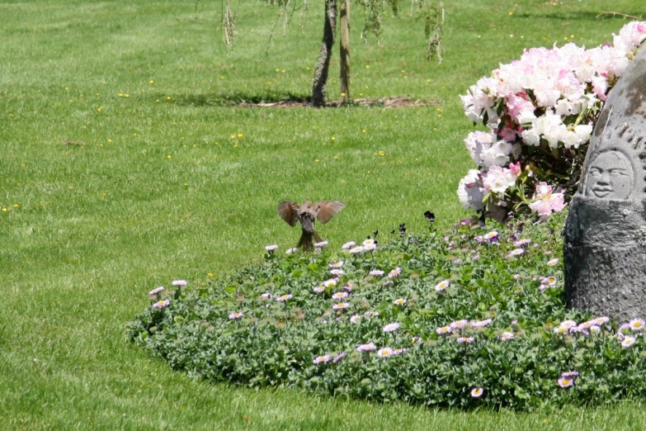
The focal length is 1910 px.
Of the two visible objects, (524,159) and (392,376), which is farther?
(524,159)

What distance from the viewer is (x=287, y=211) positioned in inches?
574

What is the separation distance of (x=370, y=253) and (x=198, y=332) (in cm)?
291

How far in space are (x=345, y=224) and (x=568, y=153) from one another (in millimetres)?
3700

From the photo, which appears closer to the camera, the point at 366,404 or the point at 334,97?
the point at 366,404

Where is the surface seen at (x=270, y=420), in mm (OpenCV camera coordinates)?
(-251, 973, 9055)

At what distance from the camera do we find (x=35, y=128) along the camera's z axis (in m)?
27.9

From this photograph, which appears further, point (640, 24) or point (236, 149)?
point (236, 149)

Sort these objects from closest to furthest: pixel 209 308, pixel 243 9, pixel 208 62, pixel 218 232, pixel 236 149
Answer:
pixel 209 308
pixel 218 232
pixel 236 149
pixel 208 62
pixel 243 9

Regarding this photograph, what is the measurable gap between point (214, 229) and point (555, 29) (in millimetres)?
27828

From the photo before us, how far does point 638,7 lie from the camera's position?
49437mm

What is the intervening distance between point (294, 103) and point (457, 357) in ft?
72.4

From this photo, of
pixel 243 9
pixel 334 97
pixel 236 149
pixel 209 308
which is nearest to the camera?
pixel 209 308

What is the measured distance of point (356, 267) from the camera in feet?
44.7

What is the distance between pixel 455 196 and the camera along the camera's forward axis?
64.1 feet

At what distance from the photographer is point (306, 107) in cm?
3016

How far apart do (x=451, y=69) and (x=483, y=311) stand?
1049 inches

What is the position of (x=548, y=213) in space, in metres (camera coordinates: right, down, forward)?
(1.64, -0.01, 13.85)

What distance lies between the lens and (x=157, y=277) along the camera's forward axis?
15.1 metres

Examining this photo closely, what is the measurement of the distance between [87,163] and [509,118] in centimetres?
1083

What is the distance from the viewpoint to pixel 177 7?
50937mm

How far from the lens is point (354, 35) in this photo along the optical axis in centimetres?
4475

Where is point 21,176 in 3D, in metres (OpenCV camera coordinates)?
(-3.66, -0.48, 23.17)
